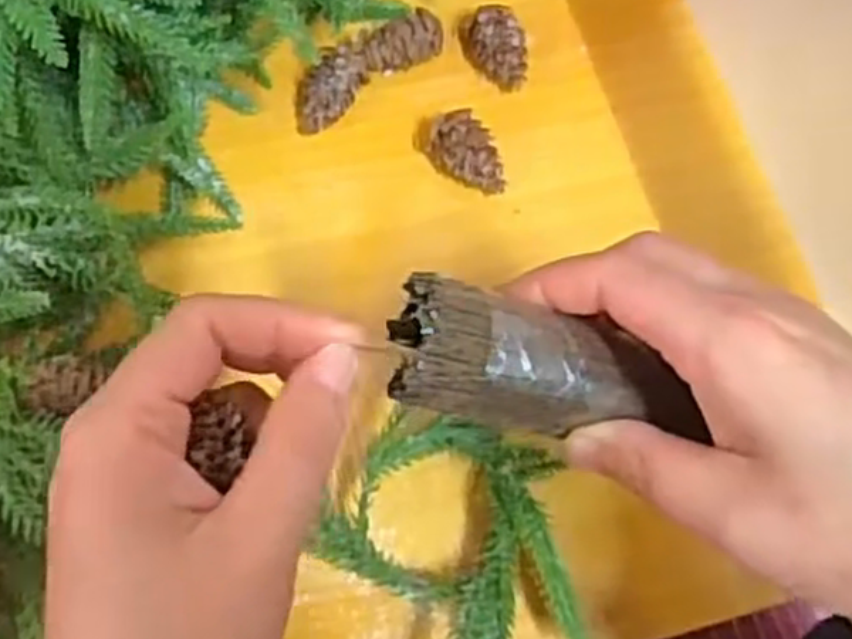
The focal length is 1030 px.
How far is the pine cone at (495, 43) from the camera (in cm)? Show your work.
Edges: (500, 5), (500, 90)
True span ≈ 3.5 cm
Span in the image = 90 - 5 = 85 px
Depth = focal length * true span / span in the image = 1030 * 3.5 / 85 = 42.4 cm
